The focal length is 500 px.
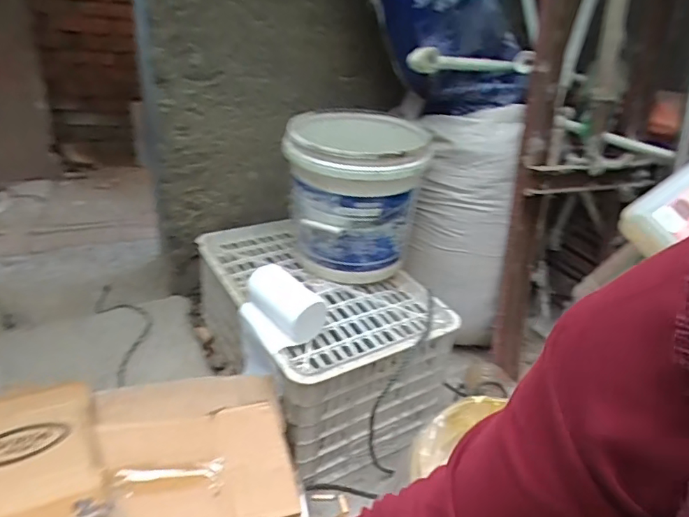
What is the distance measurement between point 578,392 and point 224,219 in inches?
42.23

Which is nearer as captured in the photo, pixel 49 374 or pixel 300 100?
pixel 49 374

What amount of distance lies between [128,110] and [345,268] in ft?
6.25

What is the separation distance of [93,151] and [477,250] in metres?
2.00

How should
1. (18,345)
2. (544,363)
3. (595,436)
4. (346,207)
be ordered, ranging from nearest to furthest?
(595,436)
(544,363)
(346,207)
(18,345)

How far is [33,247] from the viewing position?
1.50 metres

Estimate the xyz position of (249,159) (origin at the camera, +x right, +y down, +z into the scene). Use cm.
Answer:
(-21.6, -22.4, 113.4)

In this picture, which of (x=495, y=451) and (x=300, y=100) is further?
(x=300, y=100)

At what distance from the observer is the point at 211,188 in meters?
1.14

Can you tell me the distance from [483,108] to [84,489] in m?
0.94

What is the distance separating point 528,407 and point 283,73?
1019 millimetres

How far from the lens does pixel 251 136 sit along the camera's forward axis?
113.3 cm

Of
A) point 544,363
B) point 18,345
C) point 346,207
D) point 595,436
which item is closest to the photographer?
point 595,436

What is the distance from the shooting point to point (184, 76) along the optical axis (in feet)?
3.39

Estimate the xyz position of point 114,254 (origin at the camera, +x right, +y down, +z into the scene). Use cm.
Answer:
(-66.2, -1.1, 143.7)

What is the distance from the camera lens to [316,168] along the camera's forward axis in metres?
0.84

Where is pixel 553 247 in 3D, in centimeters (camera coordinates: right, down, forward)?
(57.9, -3.0, 138.8)

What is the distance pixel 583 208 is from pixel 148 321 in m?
1.08

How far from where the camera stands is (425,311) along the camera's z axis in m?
0.92

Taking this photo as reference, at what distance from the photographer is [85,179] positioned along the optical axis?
80.13 inches

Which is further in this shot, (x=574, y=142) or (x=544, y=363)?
(x=574, y=142)

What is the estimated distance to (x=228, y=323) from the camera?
1014 mm

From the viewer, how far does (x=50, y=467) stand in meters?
0.54
